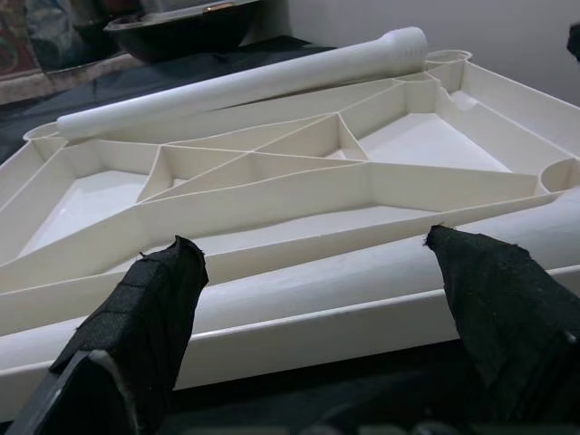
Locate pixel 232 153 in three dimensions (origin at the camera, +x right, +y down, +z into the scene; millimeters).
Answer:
(-50, -55, 304)

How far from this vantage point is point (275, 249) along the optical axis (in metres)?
0.193

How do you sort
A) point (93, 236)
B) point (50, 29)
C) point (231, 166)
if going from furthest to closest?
point (50, 29) → point (231, 166) → point (93, 236)

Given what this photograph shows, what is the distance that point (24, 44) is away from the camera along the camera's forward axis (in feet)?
3.186

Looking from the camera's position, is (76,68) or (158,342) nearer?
(158,342)

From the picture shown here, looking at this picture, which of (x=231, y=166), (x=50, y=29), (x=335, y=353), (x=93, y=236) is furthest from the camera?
(x=50, y=29)

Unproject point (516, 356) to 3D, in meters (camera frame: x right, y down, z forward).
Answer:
(0.041, 0.025, 0.066)

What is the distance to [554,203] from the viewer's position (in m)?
0.173

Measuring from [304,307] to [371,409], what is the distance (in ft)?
0.172

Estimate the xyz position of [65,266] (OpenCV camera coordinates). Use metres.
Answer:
(-0.147, 0.031, 0.236)

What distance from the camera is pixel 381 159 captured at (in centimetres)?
31.3

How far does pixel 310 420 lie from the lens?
156mm

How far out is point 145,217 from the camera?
0.260 meters

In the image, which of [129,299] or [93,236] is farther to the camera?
[93,236]

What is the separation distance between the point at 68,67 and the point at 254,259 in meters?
1.112

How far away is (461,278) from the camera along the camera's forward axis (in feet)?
0.282

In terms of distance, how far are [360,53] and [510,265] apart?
14.59 inches

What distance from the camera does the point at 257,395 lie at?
0.554 feet

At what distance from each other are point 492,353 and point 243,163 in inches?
9.55

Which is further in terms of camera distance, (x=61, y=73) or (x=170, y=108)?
(x=61, y=73)

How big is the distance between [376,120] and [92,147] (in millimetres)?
299

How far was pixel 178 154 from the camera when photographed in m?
0.333

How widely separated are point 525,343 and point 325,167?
8.42 inches
